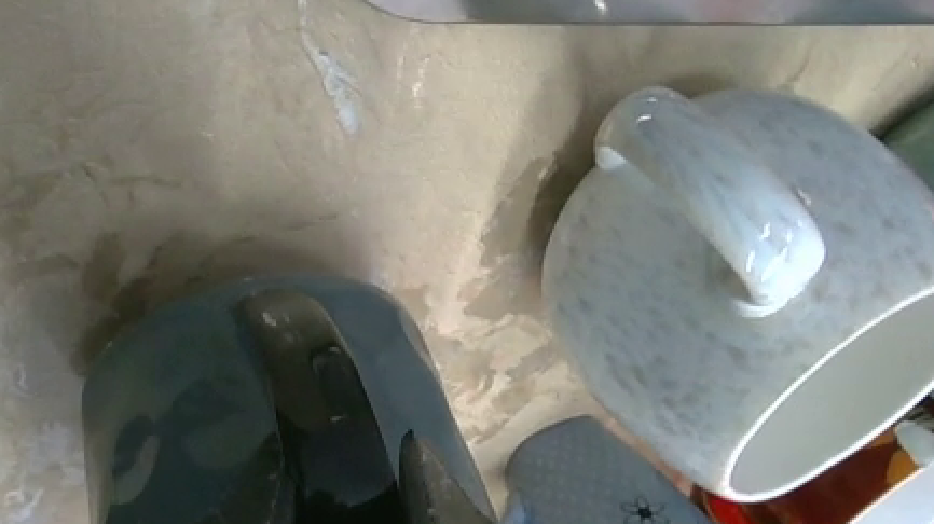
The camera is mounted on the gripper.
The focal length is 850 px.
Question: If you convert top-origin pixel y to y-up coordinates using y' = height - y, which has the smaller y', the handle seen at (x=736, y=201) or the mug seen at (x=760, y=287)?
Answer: The mug

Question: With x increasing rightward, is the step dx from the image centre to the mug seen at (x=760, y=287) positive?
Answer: Yes

